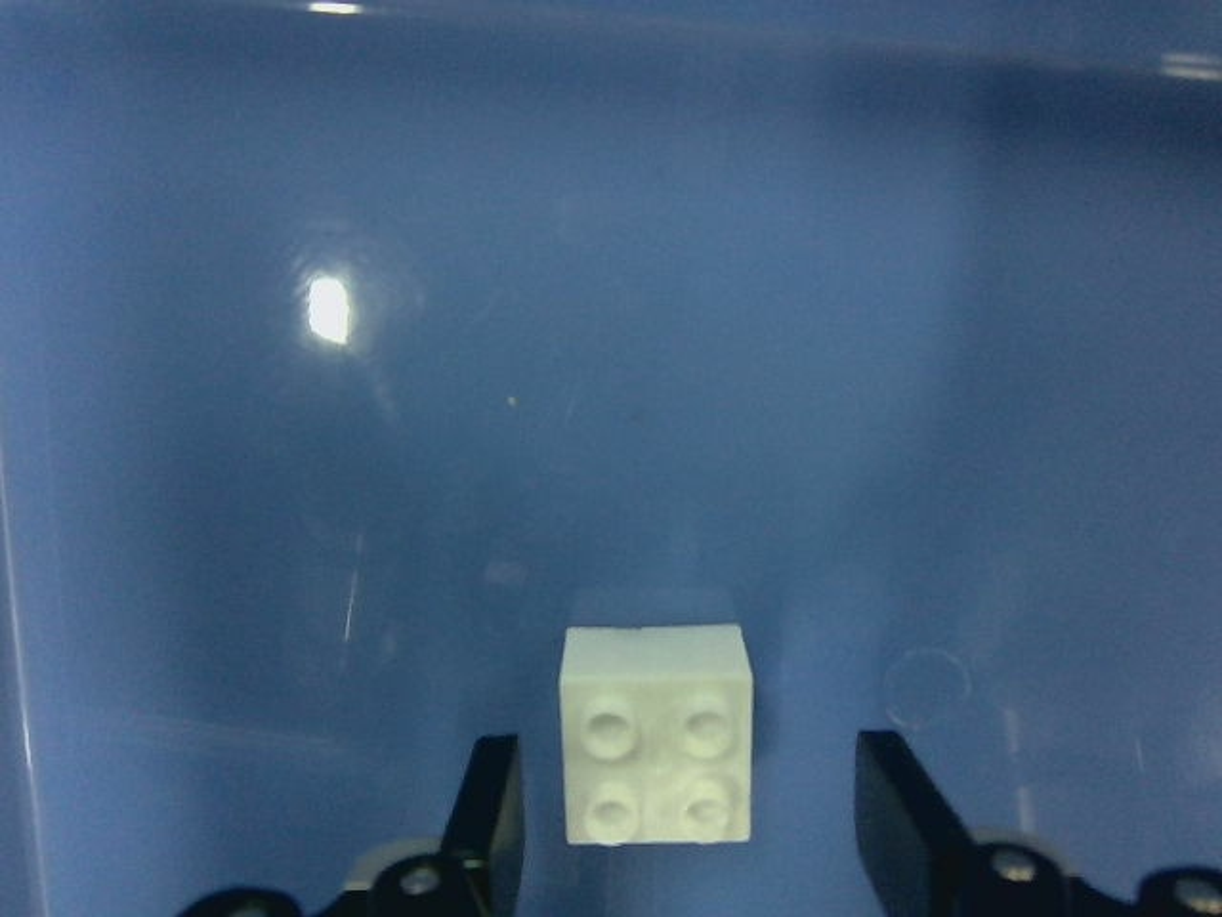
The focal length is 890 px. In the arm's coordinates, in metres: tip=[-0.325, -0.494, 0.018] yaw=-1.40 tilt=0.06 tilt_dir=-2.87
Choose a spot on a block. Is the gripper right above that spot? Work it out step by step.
Block: at (653, 736)
Spot straight below the gripper: (681, 760)
Error right in the picture ≈ -0.005 m
Error up in the picture ≈ 0.005 m
Picture right, in the arm's axes = (cos(yaw), sin(yaw)) = (cos(-1.40), sin(-1.40)) = (0.170, -0.985)
Picture up, in the arm's axes = (-sin(yaw), cos(yaw)) = (0.985, 0.170)
Move = error right × picture right + error up × picture up = -0.005 × (0.170, -0.985) + 0.005 × (0.985, 0.170) = (0.004, 0.006) m
Goal = tip + move = (-0.325, -0.494) + (0.004, 0.006) = (-0.321, -0.488) m
Length of the move = √(0.004² + 0.006²) = 0.007 m
Lined up (within 0.02 m)? 0.007 < 0.02, so yes
